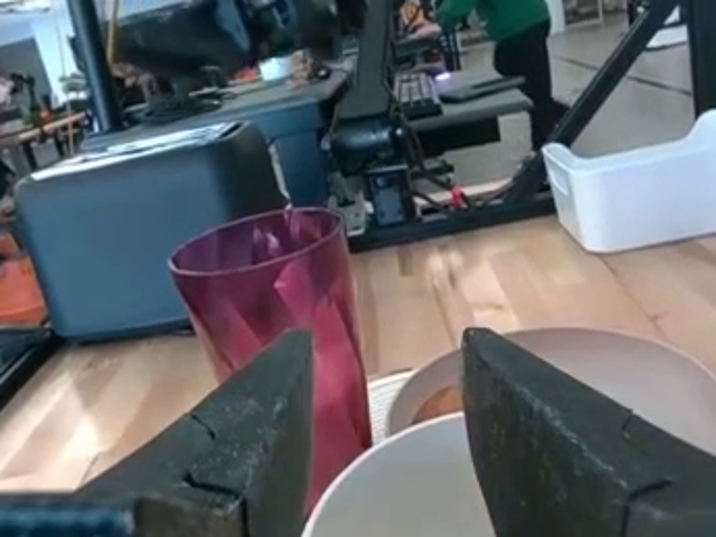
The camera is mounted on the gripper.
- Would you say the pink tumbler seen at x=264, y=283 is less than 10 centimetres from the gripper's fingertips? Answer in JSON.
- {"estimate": false}
